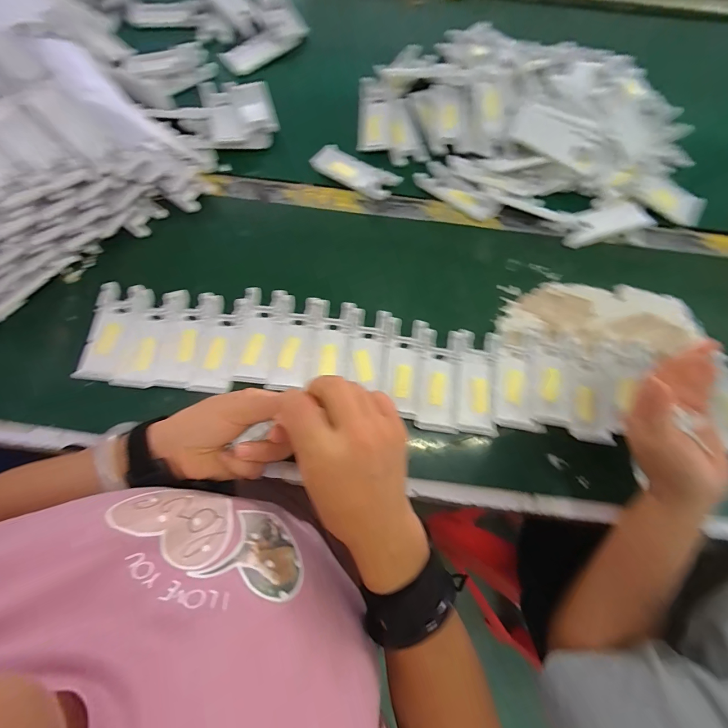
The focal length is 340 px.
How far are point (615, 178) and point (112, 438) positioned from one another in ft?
2.025

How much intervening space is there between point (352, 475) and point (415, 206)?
1.136 ft

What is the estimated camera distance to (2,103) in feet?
1.131

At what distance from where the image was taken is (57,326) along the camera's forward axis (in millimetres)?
385

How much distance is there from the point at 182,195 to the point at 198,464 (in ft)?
1.042

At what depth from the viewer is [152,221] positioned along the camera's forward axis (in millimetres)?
409

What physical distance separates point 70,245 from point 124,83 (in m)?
0.249

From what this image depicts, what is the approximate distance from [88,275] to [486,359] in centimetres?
46.5

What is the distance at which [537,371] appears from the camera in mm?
363

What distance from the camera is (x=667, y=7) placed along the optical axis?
52.5 cm

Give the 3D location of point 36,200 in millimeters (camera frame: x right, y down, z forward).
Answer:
(-315, -158, 328)

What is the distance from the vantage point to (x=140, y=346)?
1.202 ft

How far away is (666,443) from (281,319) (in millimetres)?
367

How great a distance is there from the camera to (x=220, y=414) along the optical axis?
0.278 meters

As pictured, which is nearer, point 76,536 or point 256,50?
point 76,536

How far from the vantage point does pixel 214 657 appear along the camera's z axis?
175 mm

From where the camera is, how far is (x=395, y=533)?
0.228 metres

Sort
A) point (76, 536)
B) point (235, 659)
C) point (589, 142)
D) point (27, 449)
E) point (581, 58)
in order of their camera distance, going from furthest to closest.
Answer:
1. point (581, 58)
2. point (589, 142)
3. point (27, 449)
4. point (76, 536)
5. point (235, 659)

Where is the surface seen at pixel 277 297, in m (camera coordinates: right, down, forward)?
(-0.096, -0.074, 0.379)

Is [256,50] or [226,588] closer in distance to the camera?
[226,588]

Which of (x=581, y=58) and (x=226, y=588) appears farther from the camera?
(x=581, y=58)

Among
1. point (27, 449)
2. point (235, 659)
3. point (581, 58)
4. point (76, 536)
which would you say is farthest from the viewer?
point (581, 58)

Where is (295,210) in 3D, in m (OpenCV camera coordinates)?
(-0.086, -0.192, 0.428)
